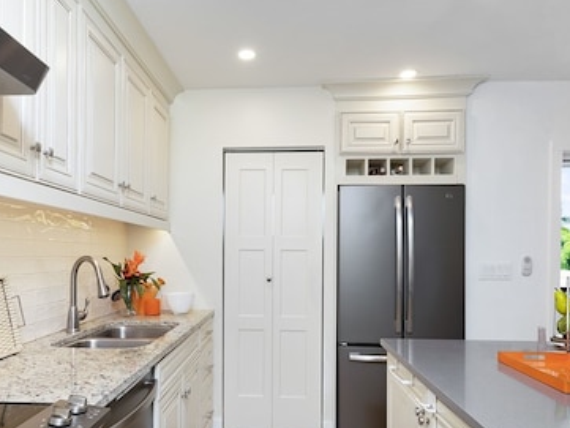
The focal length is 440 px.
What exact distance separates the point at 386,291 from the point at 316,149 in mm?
1169

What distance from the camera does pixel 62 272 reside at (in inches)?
87.6

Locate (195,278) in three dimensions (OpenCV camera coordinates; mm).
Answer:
(-698, 502, 3301)

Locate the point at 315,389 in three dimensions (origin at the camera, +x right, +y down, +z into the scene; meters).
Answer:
(0.21, 1.31, 3.24)

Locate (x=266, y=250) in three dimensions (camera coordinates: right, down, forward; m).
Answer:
(-0.16, 0.29, 3.34)

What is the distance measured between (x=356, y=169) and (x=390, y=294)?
3.17 ft

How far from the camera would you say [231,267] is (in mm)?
3328

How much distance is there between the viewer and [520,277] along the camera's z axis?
342 cm

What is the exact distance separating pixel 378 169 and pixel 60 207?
99.0 inches

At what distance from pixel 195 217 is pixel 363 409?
1871 mm

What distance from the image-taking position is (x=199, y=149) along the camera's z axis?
3403mm

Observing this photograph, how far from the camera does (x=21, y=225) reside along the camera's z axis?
1.88 meters

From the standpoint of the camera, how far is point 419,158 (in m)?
3.48

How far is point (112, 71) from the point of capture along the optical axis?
2181 millimetres

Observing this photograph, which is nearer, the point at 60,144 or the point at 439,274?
the point at 60,144

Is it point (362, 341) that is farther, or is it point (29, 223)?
point (362, 341)

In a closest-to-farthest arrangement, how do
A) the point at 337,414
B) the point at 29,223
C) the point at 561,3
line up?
the point at 29,223, the point at 561,3, the point at 337,414

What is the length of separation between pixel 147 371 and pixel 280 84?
8.02 feet

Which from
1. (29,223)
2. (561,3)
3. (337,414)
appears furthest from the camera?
(337,414)

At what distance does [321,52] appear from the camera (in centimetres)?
292

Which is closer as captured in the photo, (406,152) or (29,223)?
(29,223)

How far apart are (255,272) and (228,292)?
257 millimetres

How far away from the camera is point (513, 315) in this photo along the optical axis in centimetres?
339
